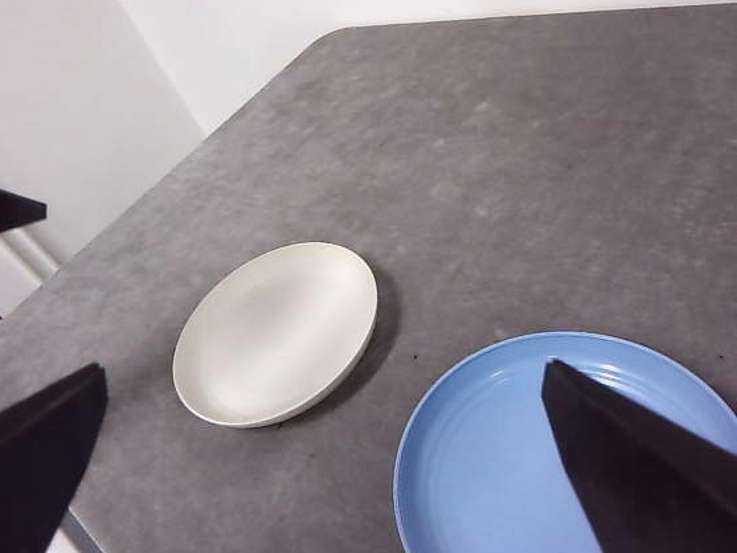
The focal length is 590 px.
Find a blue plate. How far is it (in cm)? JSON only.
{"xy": [482, 487], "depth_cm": 37.5}
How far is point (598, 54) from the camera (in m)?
0.67
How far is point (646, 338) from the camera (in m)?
0.41
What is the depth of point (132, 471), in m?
0.50
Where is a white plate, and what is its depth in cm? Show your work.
Pixel: (279, 331)
Endpoints: (197, 415), (356, 256)
Size in pixels = √((356 − 197)² + (415 − 256)²) = 225 px
Physical size ≈ 19.7 cm
Distance = focal length × physical size ÷ size in pixels = 590 × 19.7 ÷ 225 = 51.7 cm
